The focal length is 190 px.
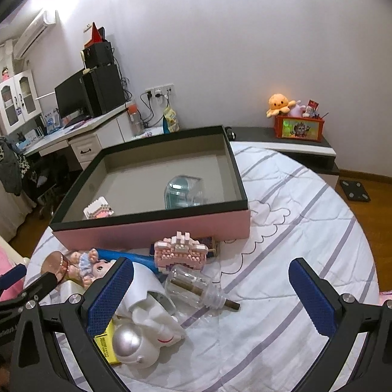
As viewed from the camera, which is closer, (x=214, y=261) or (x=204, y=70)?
(x=214, y=261)

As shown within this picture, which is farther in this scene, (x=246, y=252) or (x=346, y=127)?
(x=346, y=127)

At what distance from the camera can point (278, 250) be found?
0.619 feet

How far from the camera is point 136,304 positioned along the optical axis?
0.412 ft

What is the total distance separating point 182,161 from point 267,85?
1.11 metres

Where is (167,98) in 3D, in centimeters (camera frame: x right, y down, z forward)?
(-22.5, -75.7, 128.9)

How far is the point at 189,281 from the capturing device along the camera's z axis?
16.1 centimetres

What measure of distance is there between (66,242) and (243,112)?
52.68 inches

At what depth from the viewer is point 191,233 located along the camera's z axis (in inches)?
8.12

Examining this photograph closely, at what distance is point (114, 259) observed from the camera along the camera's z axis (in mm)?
194

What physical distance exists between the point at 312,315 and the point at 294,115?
3.981 feet

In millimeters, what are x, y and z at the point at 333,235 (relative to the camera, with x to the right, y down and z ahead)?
(171, 47, 182)

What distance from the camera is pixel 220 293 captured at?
15.5 centimetres

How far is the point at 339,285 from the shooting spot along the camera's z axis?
0.441 feet

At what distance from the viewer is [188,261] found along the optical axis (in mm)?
165

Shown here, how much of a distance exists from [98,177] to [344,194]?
5.157ft

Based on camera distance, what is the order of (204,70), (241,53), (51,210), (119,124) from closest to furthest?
(241,53)
(204,70)
(119,124)
(51,210)
